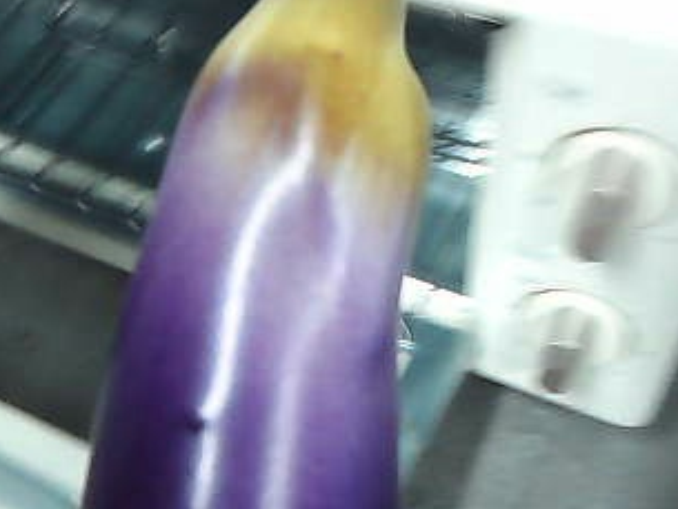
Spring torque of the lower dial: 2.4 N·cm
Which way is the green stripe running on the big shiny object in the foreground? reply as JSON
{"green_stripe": null, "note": "no green stripe on it; the streaks running along it are white glare"}
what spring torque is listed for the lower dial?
2.4 N·cm
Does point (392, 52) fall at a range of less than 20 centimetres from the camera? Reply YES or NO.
YES
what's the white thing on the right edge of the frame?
It's a white panel with two round knobs, like the controls on a toaster oven.
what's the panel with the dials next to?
It's next to the dark, glassy-looking area with metal wires or rods, on that area's right.
